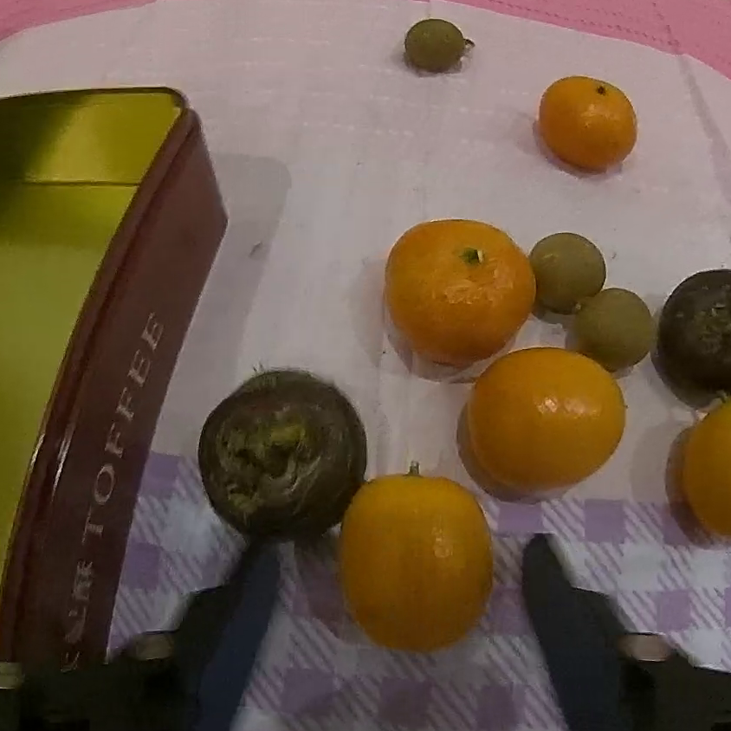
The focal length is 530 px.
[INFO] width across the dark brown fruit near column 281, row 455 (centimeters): 4.0
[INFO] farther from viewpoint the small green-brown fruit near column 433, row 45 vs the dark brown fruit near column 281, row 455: small green-brown fruit
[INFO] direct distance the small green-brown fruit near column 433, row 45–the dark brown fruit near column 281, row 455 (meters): 0.180
